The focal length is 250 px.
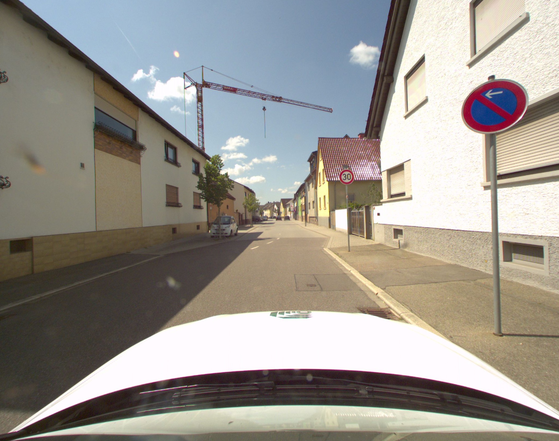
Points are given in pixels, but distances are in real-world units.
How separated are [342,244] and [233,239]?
764 centimetres

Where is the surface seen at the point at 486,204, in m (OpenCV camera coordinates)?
(4.52, -0.35, 5.41)

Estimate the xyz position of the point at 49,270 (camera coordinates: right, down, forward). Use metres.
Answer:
(-6.81, 1.48, 7.83)

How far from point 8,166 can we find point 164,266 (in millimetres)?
4654

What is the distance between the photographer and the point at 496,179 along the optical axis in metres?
5.31

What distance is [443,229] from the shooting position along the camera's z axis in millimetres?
6951

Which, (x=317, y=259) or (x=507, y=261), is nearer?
(x=507, y=261)

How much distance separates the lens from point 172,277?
264 inches

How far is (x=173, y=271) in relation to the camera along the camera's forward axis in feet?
24.9

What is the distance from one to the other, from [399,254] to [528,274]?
3913mm

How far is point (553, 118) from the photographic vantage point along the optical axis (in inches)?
162

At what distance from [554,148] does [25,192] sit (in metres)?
12.0

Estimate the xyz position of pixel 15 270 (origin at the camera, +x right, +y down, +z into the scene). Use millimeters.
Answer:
(-6899, 1288, 6936)

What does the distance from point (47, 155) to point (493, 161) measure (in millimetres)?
11907

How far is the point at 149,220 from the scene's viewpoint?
13.8 m

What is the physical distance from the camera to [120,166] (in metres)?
11.4

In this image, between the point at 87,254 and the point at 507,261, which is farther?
the point at 87,254

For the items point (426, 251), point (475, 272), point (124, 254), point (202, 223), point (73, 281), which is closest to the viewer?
point (475, 272)

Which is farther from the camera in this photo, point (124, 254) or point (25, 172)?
point (124, 254)

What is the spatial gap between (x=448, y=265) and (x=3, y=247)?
11164 millimetres

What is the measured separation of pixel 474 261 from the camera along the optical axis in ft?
19.2

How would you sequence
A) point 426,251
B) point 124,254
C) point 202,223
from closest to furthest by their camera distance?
point 426,251, point 124,254, point 202,223

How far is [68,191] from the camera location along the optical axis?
866cm
